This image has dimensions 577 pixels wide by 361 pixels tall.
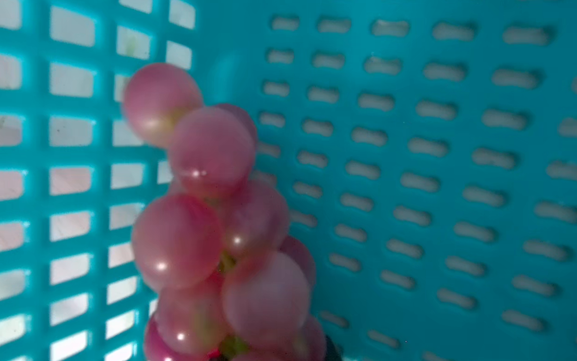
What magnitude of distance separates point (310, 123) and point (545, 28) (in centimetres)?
6.8

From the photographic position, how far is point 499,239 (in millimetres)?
104

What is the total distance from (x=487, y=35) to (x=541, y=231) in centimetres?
5.6

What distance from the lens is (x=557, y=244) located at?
10.0cm

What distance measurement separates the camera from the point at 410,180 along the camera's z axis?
10.7 centimetres

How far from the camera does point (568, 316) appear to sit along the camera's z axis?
0.105 meters

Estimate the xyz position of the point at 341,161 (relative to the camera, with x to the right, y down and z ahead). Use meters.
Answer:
(0.018, -0.006, 0.110)

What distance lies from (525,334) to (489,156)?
0.192ft

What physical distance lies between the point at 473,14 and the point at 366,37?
29 mm

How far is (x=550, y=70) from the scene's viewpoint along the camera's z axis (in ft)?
0.298

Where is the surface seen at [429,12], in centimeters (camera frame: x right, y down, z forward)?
(4.1, -4.6, 9.4)

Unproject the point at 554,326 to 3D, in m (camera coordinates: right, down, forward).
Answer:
(0.084, 0.043, 0.108)

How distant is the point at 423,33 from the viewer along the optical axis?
9.6cm

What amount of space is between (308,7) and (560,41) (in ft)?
0.230

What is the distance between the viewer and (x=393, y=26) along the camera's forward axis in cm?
9.9

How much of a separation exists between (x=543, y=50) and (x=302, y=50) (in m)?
0.067

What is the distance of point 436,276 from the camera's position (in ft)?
0.373

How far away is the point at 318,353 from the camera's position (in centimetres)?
8.6
